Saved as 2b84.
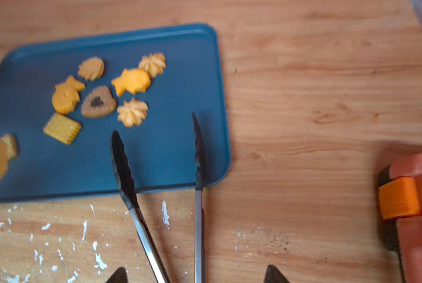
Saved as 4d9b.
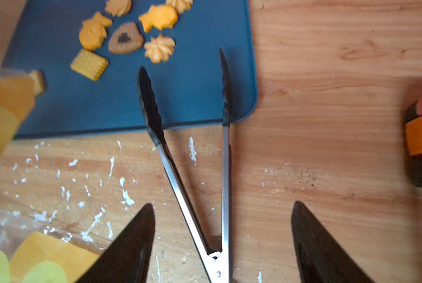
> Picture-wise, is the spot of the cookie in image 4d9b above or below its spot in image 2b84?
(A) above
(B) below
A
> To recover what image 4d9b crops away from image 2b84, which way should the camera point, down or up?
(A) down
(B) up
B
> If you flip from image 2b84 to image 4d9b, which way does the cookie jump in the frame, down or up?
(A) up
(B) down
A
